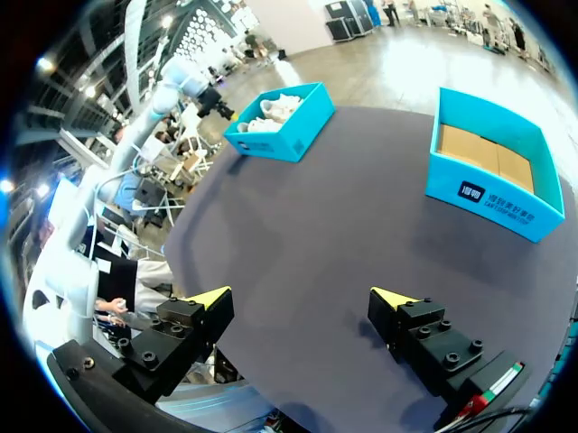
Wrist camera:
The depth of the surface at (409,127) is 48 centimeters.
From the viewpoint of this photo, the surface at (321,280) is 42 centimeters away.
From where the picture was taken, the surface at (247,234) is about 58 centimeters away.
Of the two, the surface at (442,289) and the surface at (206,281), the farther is the surface at (206,281).
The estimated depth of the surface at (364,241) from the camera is 41 centimeters.
